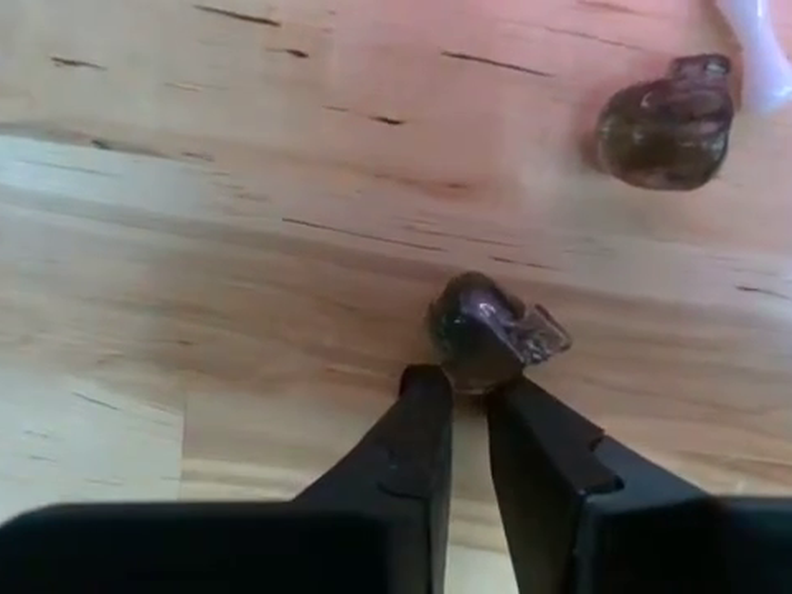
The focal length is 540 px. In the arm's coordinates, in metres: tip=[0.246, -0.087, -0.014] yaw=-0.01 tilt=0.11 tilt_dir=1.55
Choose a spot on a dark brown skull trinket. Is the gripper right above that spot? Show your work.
Dark brown skull trinket: pixel (489, 330)
Spot straight below the gripper: (475, 387)
Error right in the picture: about 0.001 m
Error up in the picture: about 0.015 m
Picture right, in the arm's axes = (cos(yaw), sin(yaw)) = (cos(-0.01), sin(-0.01)) = (1.000, -0.010)
Picture up, in the arm's axes = (-sin(yaw), cos(yaw)) = (0.010, 1.000)
Move = error right * picture right + error up * picture up = 0.001 * (1.000, -0.010) + 0.015 * (0.010, 1.000) = (0.001, 0.015) m
New position = tip + move = (0.246, -0.087) + (0.001, 0.015) = (0.247, -0.072) m
Length of the move = sqrt(0.001^2 + 0.015^2) = 0.015 m
Lined up (within 0.02 m)? 0.015 < 0.02, so yes
